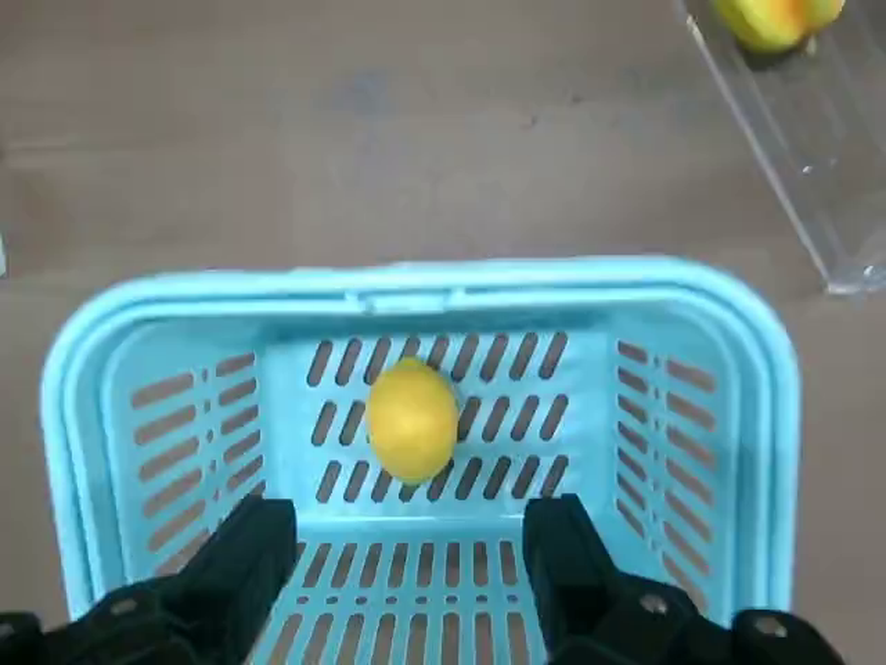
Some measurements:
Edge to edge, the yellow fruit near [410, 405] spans 6.0 centimeters.
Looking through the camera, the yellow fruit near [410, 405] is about 35.2 centimeters away.
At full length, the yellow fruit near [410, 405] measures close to 8.4 centimeters.
